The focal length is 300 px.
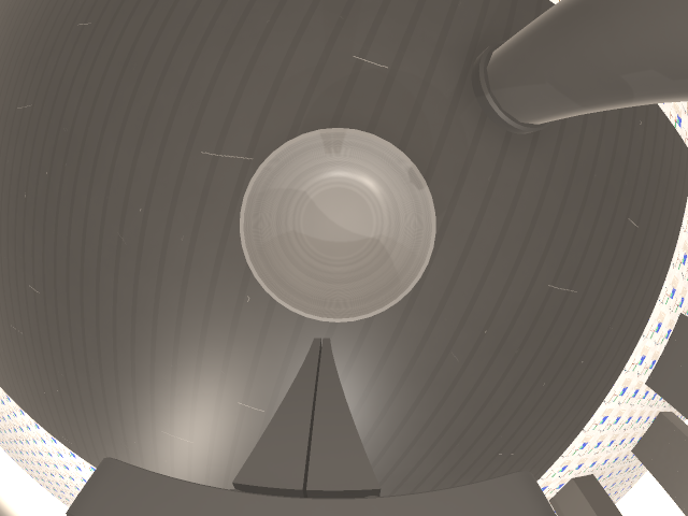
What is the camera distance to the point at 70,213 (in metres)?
0.239

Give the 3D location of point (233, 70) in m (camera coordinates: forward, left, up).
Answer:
(0.214, 0.097, 0.165)

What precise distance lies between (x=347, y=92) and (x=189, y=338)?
279 millimetres

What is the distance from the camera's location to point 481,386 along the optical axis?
11.51 inches

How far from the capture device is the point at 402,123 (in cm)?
22.9

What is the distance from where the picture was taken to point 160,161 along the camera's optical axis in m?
0.232

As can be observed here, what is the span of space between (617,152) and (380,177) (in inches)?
11.77

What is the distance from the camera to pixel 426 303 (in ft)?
0.874

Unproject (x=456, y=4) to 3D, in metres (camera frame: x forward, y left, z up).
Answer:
(0.198, -0.107, 0.242)

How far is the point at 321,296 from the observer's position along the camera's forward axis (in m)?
0.236

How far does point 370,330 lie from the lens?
0.272 m

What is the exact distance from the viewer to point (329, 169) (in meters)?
0.228

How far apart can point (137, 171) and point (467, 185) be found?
30.9 cm

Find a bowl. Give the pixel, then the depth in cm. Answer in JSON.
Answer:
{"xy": [338, 225], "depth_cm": 24.5}

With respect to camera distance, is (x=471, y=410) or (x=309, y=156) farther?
(x=471, y=410)

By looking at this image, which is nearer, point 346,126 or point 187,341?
point 346,126

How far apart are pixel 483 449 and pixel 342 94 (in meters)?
0.457
